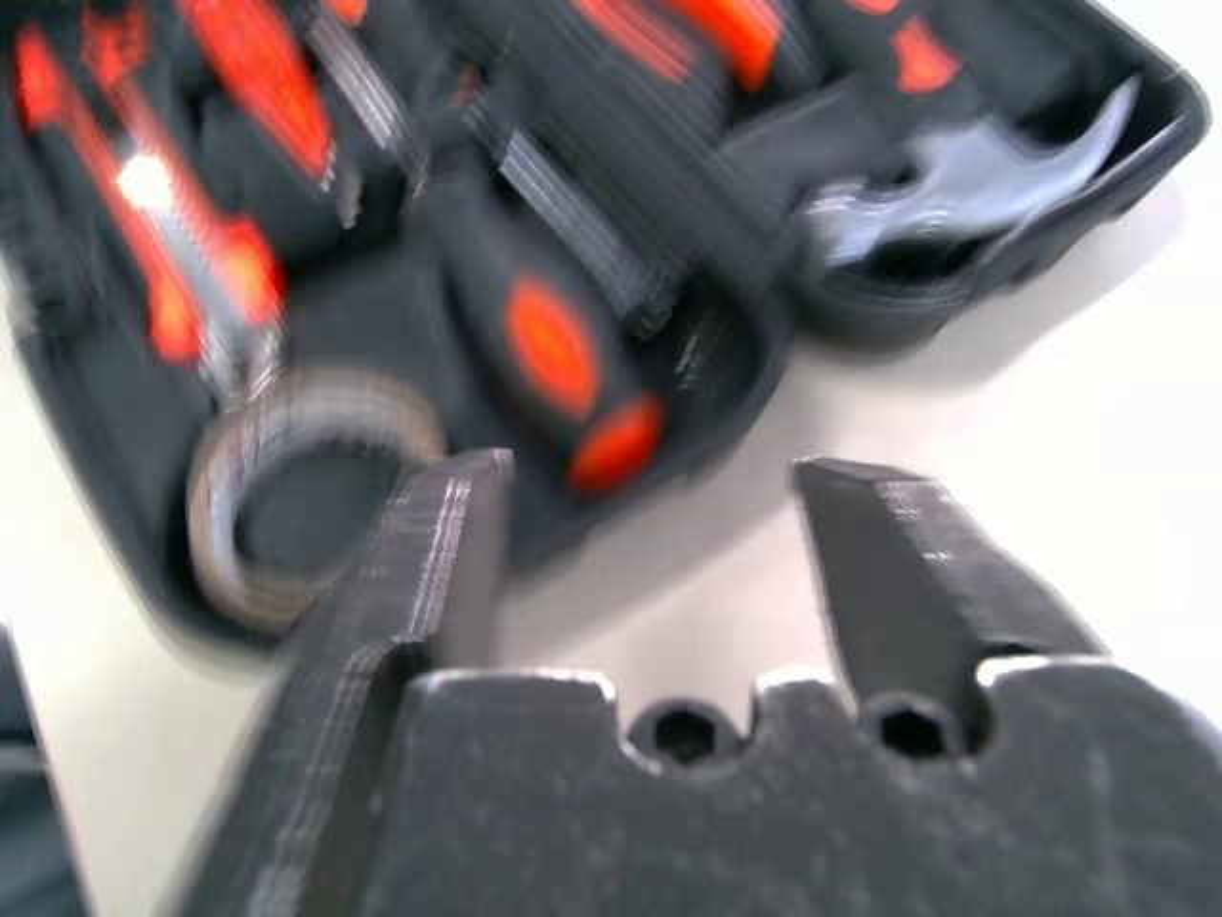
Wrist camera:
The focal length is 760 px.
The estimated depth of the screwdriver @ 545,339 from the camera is 175 millimetres.
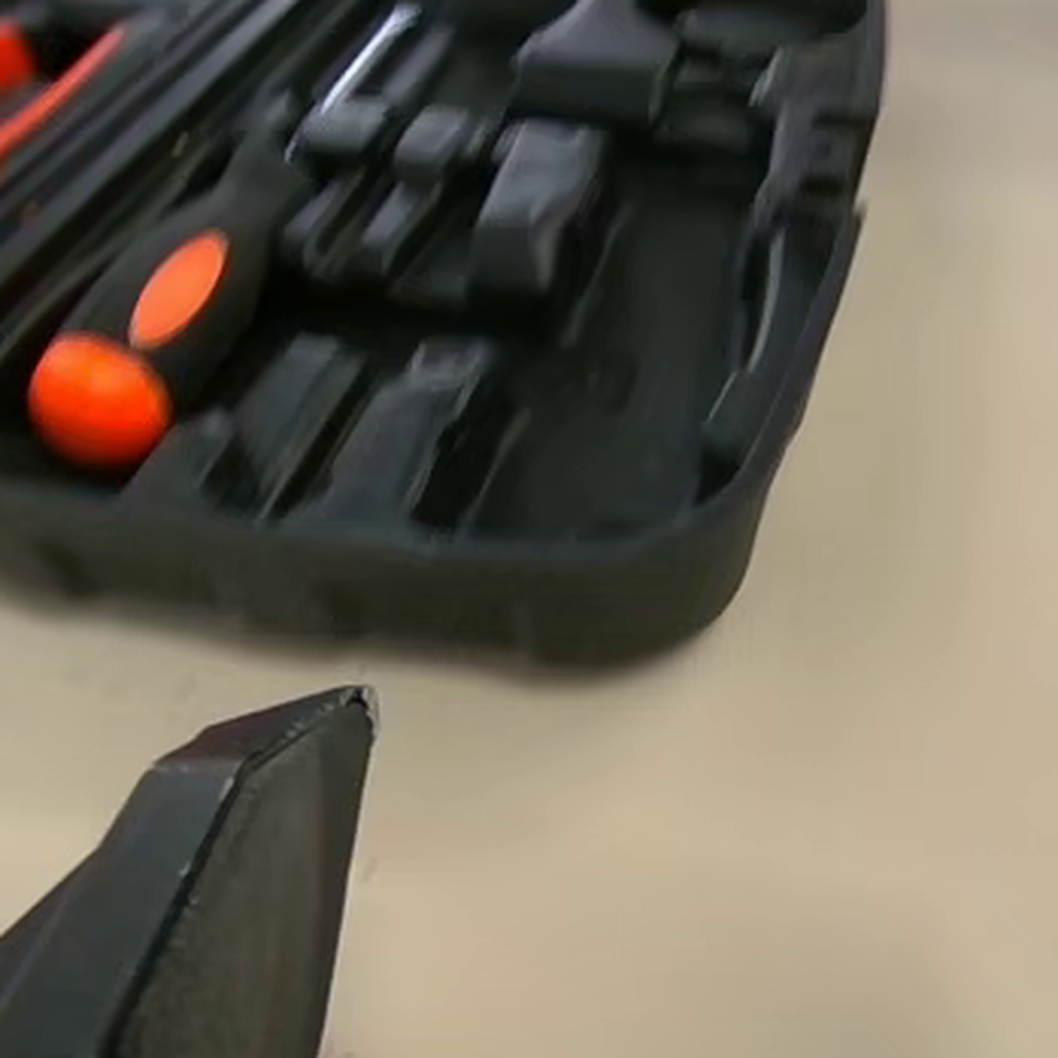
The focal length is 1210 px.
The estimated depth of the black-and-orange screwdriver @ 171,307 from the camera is 200 millimetres.
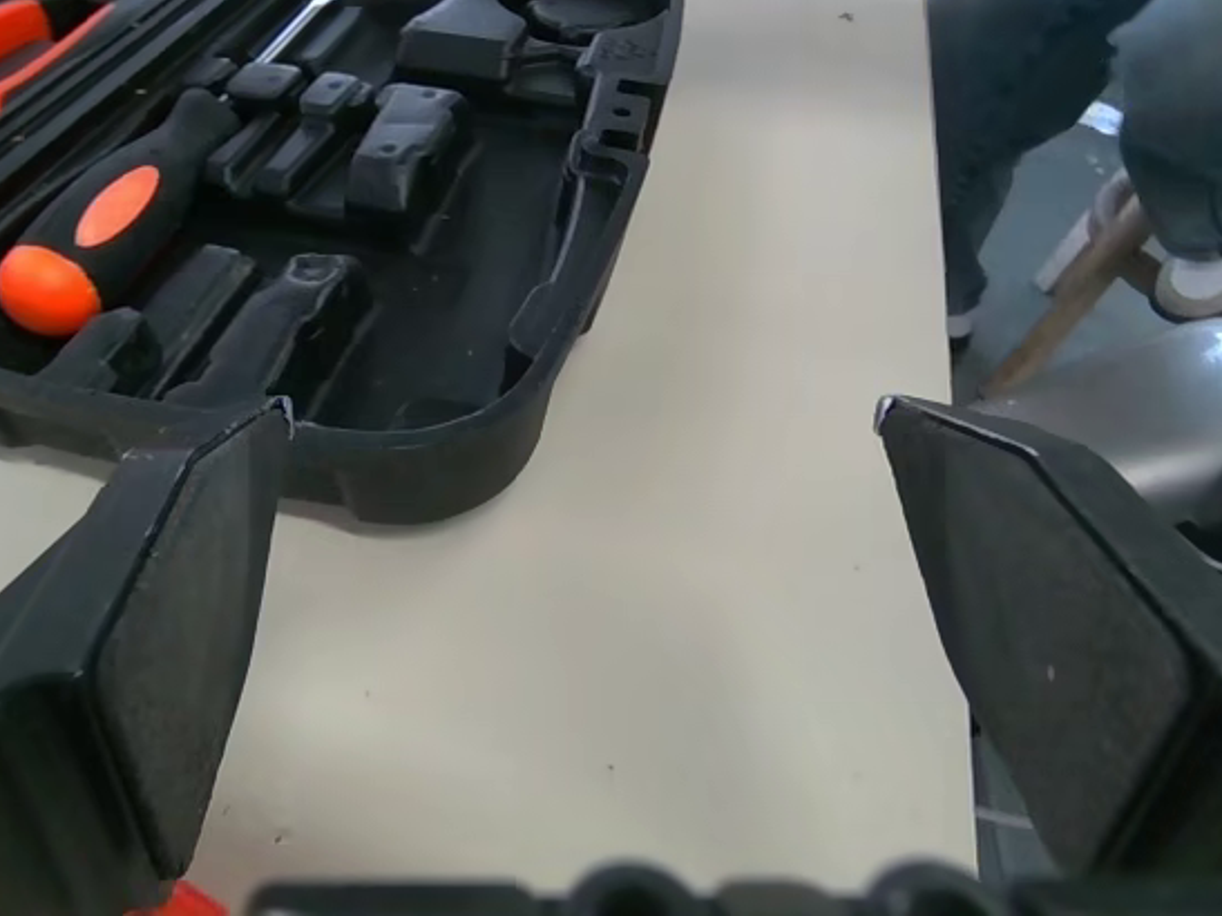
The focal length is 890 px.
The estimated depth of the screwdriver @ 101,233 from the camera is 191 millimetres.
